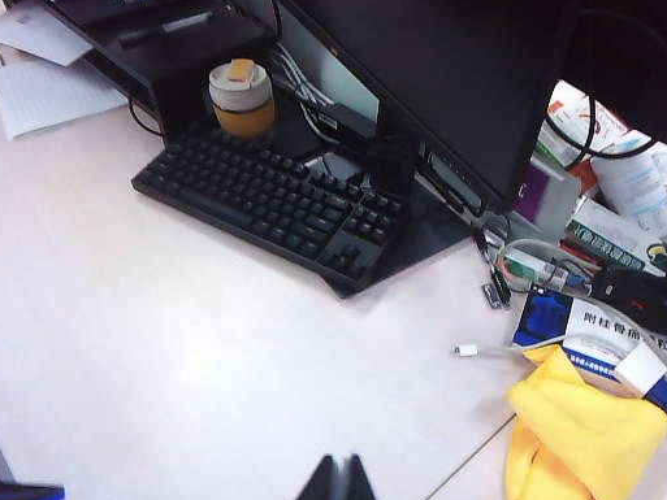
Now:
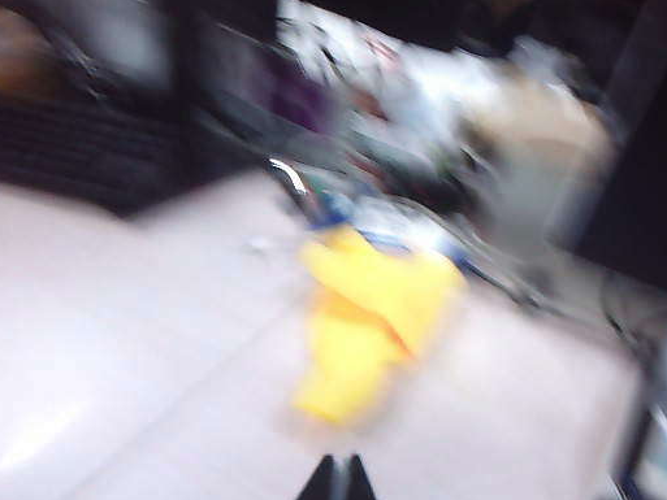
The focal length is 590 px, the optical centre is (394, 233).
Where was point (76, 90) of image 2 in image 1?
[310, 135]
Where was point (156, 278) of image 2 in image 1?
[372, 377]
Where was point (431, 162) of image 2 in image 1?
[657, 273]
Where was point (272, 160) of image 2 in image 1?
[484, 238]
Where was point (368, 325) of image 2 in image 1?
[570, 485]
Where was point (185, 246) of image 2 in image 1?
[397, 338]
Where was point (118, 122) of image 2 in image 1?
[347, 193]
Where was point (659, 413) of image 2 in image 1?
out of view
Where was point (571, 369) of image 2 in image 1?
out of view
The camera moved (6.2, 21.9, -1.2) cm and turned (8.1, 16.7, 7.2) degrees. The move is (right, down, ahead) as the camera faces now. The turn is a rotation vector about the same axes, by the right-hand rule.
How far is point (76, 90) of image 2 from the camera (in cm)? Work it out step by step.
Match in image 1: (310, 135)
Lens distortion: small
Corrected for the turn = (310, 135) rotated by (-8.1, -16.7, -7.2) degrees = (116, 238)
Parallax in y = 238 - 90 = 148 px
Pixels from centre = 238 - 233 = 5 px
Depth = (focal length * move down - pixels from centre * move ahead) / parallax = (590 * 21.9 - 5 * (-1.2)) / 148 = (12921 - (-6)) / 148 = 12927 / 148 = 87.3 cm
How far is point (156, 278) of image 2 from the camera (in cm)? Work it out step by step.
Match in image 1: (372, 377)
Lens distortion: small
Corrected for the turn = (372, 377) rotated by (-8.1, -16.7, -7.2) degrees = (214, 493)
Parallax in y = 493 - 278 = 215 px
Pixels from centre = 493 - 233 = 260 px
Depth = (focal length * move down - pixels from centre * move ahead) / parallax = (590 * 21.9 - 260 * (-1.2)) / 215 = (12921 - (-312)) / 215 = 13233 / 215 = 61.5 cm
